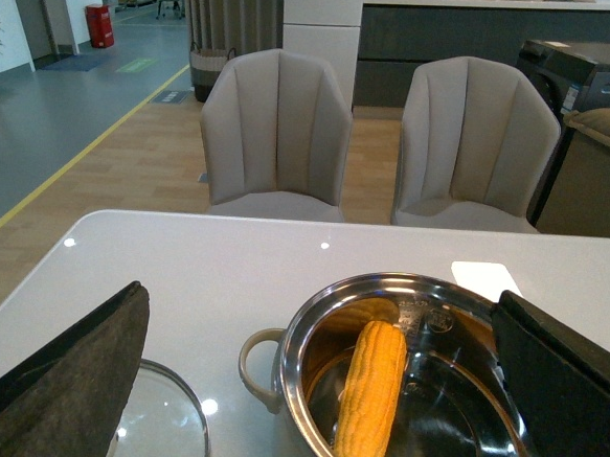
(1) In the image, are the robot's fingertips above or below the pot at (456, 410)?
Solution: above
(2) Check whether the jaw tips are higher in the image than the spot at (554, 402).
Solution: yes
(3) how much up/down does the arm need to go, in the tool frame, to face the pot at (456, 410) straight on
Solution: down: 12.0 inches
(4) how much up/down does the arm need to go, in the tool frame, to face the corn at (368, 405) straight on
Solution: down: 9.4 inches
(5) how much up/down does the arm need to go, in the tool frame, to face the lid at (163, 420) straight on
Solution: down: 13.7 inches
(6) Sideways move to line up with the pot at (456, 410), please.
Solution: right: 6.5 inches
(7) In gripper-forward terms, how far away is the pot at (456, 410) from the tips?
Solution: around 7.0 inches
